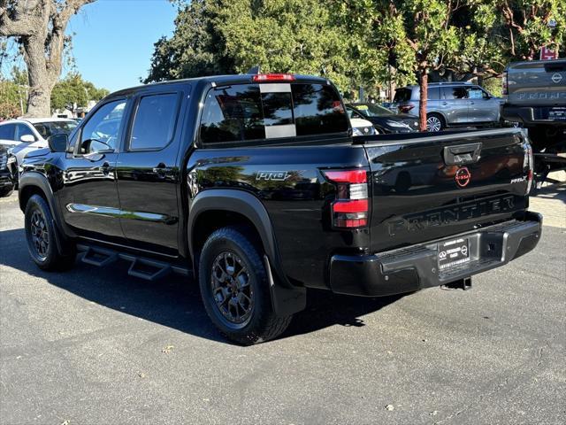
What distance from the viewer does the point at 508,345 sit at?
4.24 m

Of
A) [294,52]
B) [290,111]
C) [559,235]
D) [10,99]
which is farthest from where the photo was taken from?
[10,99]

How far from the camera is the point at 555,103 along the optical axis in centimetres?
955

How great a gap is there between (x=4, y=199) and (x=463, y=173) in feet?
40.5

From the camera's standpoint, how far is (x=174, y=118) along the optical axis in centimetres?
488

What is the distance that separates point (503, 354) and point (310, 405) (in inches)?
57.7

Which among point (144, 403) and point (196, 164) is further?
point (196, 164)

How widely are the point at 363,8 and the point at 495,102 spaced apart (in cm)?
1006

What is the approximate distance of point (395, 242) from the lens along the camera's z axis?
3.80m

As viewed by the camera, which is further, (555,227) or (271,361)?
(555,227)

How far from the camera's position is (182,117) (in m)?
4.78

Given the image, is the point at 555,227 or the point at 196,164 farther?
the point at 555,227

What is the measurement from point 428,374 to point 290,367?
90 cm

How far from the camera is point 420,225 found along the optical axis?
3.91 m

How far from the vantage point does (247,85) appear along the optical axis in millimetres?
4938

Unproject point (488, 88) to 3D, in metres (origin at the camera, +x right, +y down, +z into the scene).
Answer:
(18.35, -11.09, 53.78)

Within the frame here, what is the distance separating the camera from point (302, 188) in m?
3.76

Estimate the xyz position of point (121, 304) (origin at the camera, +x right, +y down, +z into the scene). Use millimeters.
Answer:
(-1501, 851, 5602)

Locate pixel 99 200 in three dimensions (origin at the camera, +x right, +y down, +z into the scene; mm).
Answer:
(-1735, -113, 5695)

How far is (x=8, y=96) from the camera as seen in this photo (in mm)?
68250

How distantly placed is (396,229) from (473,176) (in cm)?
77

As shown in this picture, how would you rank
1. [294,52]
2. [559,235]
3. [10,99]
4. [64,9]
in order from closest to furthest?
[559,235] < [64,9] < [294,52] < [10,99]

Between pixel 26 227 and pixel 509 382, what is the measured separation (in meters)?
5.61
